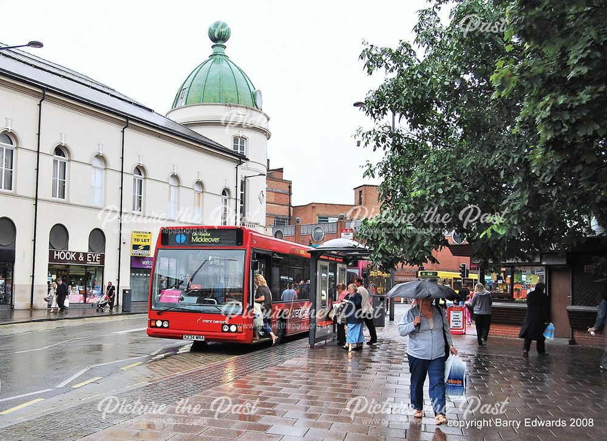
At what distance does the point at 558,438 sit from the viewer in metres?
6.45

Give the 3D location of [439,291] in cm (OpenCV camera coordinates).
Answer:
(162, 85, 711)

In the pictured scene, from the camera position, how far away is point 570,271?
16766 mm

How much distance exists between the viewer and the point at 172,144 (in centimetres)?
3797

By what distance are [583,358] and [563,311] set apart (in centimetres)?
380

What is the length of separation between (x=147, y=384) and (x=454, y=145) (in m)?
7.71

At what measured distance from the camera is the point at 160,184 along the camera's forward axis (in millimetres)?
36812

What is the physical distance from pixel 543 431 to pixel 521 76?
424cm

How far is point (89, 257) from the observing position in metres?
31.2

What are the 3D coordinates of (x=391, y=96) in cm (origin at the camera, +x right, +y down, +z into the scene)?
(197, -275, 1322)

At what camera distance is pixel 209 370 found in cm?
1055

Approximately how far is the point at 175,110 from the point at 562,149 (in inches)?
1682

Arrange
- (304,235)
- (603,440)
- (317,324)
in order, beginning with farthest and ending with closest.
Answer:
(304,235) > (317,324) > (603,440)

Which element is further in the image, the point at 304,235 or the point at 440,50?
the point at 304,235

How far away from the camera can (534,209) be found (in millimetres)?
10047

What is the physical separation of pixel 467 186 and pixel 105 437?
814 cm

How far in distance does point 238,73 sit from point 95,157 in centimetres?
1931

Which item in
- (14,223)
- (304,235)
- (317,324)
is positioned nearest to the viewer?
(317,324)

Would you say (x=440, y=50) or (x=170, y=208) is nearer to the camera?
(x=440, y=50)

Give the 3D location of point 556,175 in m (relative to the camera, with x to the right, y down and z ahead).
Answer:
(3.80, -0.68, 8.92)

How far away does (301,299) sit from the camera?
17.0 meters

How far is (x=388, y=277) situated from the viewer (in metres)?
36.4

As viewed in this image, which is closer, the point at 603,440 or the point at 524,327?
the point at 603,440
